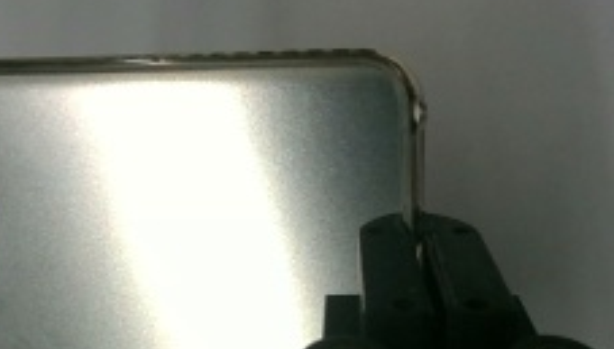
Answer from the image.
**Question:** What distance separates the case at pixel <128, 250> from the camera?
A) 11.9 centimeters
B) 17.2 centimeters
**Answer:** A) 11.9 centimeters

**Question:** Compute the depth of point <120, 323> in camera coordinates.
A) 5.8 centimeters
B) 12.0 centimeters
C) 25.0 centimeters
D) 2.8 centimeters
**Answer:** B) 12.0 centimeters

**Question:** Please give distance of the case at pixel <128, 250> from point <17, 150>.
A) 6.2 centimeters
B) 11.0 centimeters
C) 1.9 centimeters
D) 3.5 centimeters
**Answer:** D) 3.5 centimeters

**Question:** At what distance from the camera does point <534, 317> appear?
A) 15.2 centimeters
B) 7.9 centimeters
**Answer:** A) 15.2 centimeters

